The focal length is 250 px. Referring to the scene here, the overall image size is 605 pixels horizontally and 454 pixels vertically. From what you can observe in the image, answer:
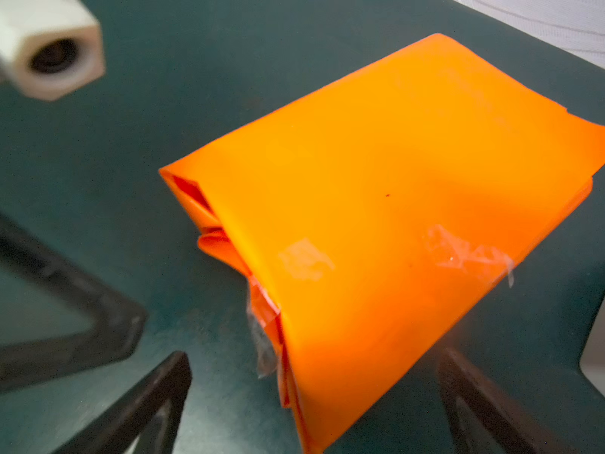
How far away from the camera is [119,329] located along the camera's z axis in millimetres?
87

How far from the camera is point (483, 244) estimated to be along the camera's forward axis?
13.1cm

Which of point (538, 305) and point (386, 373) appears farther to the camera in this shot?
point (538, 305)

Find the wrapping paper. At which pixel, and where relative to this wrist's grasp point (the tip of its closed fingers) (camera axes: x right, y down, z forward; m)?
[391, 220], offset (0.045, -0.052, 0.038)

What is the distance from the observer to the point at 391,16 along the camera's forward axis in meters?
0.330

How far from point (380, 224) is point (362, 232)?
0.037ft

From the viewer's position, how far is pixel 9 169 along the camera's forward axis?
0.728ft

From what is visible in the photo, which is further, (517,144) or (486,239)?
(517,144)

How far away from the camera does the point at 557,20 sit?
11.46 inches

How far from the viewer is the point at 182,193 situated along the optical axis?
137mm

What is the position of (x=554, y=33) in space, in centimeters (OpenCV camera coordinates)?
(30.9, -22.1, 30.1)

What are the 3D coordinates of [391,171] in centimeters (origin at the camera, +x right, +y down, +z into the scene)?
(5.2, -3.0, 14.5)

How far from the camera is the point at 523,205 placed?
0.140 metres

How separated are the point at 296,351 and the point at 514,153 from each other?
0.166 m

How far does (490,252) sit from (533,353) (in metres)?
0.117

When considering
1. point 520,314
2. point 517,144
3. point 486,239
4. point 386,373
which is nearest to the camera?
point 386,373

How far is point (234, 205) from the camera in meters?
0.129

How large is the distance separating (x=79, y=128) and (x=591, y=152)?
0.400m
